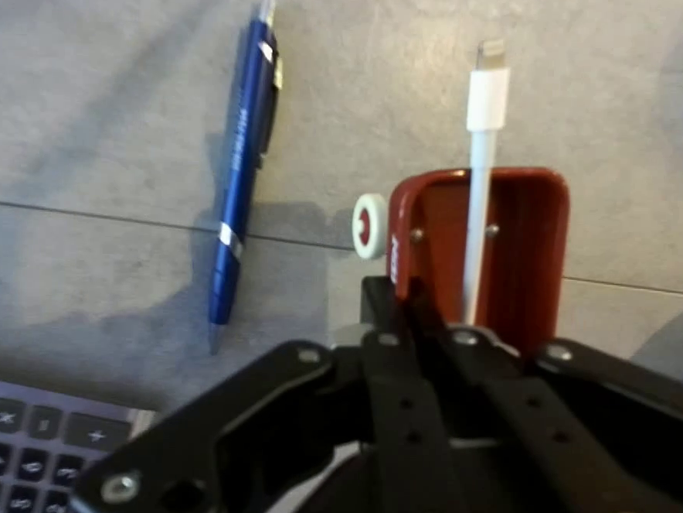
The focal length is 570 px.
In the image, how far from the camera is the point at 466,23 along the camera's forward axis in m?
0.24

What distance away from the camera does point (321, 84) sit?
23.0 centimetres

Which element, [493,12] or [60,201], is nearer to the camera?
[60,201]

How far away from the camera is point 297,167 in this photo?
0.773ft

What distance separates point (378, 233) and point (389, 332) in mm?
59

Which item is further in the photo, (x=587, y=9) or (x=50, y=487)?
(x=587, y=9)

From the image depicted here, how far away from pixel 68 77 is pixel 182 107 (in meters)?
0.04

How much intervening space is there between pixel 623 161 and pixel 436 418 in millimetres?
224

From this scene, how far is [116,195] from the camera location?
0.22 metres

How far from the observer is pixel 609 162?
0.897ft

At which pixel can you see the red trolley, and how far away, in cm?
(525, 255), 17.4 cm

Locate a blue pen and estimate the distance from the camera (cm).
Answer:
(247, 143), 21.8 cm

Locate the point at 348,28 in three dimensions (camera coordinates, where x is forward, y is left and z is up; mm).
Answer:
(228, -3, 91)

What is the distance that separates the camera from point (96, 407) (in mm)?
223

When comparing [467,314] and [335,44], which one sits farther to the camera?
[335,44]

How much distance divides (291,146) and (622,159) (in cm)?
15.5

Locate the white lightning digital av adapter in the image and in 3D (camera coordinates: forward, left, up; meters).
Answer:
(487,99), at (0.145, -0.036, 0.039)

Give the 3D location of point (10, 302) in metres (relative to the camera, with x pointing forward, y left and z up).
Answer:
(0.218, 0.133, -0.018)

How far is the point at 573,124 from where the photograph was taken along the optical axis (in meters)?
0.26

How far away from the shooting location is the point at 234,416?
99 mm
